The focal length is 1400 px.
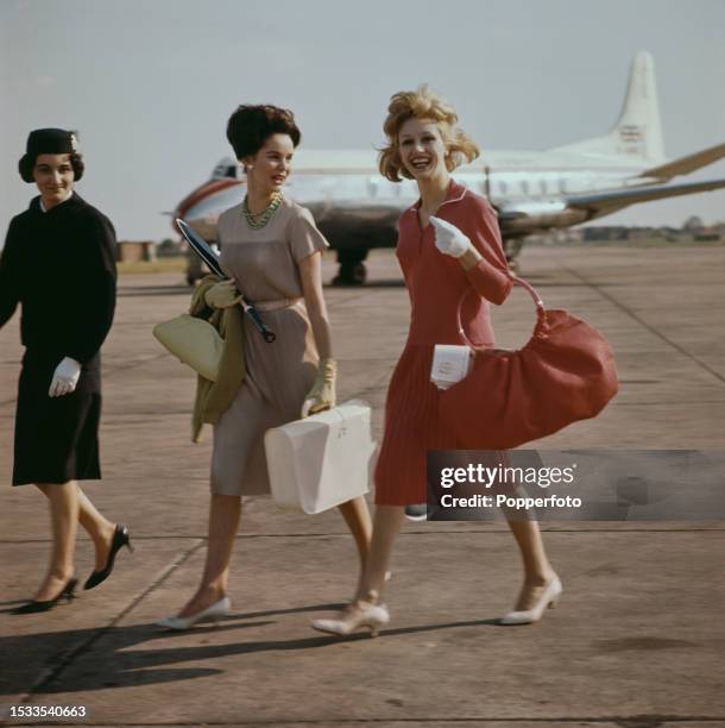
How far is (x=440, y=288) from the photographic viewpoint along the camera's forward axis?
5039 millimetres

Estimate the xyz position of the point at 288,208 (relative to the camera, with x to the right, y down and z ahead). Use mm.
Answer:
(-279, -583, 5250)

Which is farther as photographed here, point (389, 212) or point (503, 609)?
point (389, 212)

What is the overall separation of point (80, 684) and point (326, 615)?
1.17 m

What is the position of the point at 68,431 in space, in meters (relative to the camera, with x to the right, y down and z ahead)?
(-1.17, 0.27, 5.57)

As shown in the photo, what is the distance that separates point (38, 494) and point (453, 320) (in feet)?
12.9

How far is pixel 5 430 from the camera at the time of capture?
1127 centimetres

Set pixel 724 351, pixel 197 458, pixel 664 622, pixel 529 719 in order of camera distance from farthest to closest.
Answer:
pixel 724 351, pixel 197 458, pixel 664 622, pixel 529 719

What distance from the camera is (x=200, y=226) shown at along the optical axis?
105ft

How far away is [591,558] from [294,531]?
154 cm

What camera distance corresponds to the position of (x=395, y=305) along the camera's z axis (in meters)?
26.6

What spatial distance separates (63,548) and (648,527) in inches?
112

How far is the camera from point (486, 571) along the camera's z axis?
5973 mm

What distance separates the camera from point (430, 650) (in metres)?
4.82

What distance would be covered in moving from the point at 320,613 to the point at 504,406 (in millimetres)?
1186

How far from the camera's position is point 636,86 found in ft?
213

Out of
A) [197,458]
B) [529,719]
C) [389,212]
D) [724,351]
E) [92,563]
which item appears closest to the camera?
[529,719]

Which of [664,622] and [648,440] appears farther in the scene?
[648,440]

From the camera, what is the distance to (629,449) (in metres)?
9.25

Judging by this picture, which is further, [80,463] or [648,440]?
[648,440]

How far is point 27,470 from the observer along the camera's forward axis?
218 inches

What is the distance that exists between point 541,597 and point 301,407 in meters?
1.14

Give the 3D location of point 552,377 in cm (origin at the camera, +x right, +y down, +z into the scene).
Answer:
(65, 5, 481)
